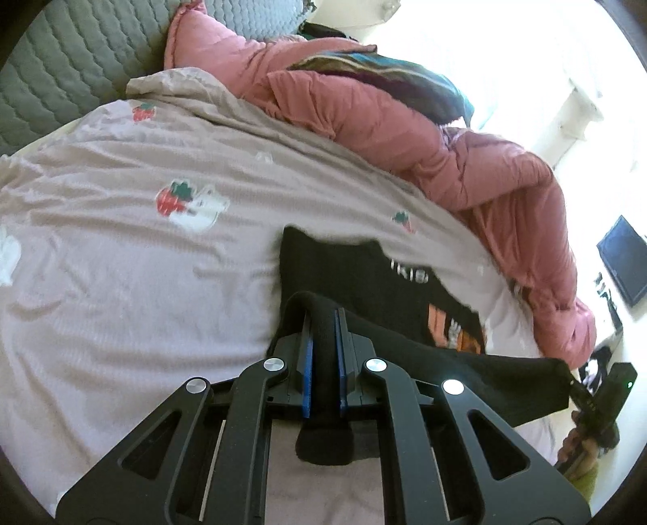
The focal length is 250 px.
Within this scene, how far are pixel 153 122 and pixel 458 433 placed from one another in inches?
20.53

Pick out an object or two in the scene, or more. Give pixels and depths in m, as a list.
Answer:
- small black T-shirt (364, 279): 0.326 m
- pink bedsheet (142, 250): 0.204 m

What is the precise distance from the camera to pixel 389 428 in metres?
0.051

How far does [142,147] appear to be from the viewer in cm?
26.3

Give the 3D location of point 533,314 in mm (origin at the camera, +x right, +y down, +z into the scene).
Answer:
(686, 185, 580)

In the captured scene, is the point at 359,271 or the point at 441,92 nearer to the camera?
the point at 359,271

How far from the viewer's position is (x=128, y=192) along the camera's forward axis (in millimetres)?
226

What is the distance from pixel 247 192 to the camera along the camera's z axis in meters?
0.330

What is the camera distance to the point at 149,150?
0.268 metres

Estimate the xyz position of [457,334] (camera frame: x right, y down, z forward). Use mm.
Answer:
(215, 123, 344)

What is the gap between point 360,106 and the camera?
0.470 metres

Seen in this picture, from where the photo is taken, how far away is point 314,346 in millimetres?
100

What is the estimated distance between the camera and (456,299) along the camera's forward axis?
43.5cm

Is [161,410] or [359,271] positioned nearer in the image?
[161,410]

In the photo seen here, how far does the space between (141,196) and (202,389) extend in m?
0.272

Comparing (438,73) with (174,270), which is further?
(438,73)

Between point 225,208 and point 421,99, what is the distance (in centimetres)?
57.1

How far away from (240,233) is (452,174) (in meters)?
0.531
